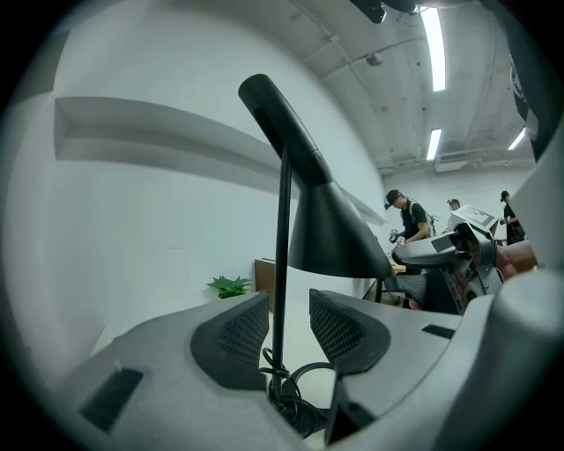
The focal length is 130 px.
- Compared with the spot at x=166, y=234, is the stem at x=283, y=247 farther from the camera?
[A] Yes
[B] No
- B
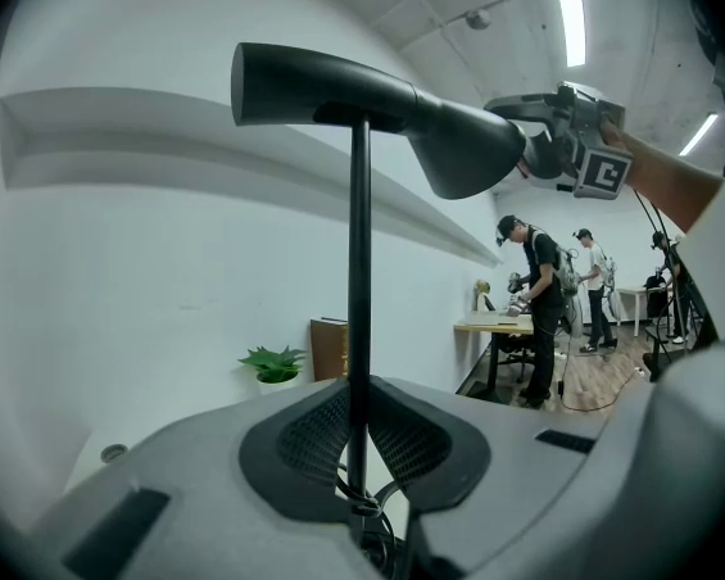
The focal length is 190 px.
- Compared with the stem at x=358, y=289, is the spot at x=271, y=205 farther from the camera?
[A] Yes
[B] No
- A
